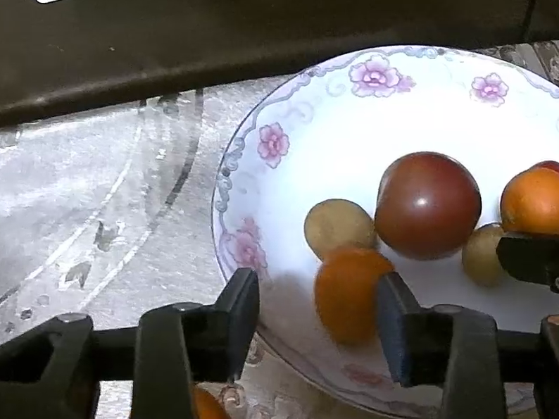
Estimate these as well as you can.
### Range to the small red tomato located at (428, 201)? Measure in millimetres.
around 188 millimetres

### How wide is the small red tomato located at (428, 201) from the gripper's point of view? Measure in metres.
around 0.040 metres

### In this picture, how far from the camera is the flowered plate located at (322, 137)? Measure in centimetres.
around 24.8 centimetres

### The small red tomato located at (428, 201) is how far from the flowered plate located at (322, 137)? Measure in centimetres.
around 7.5 centimetres

